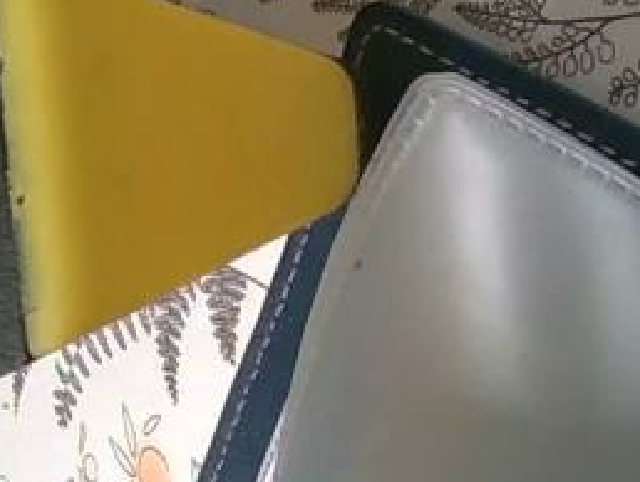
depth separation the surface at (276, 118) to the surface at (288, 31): 48 mm
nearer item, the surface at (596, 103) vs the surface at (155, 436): The surface at (596, 103)
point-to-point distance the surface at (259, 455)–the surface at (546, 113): 70 mm
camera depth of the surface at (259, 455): 149 mm
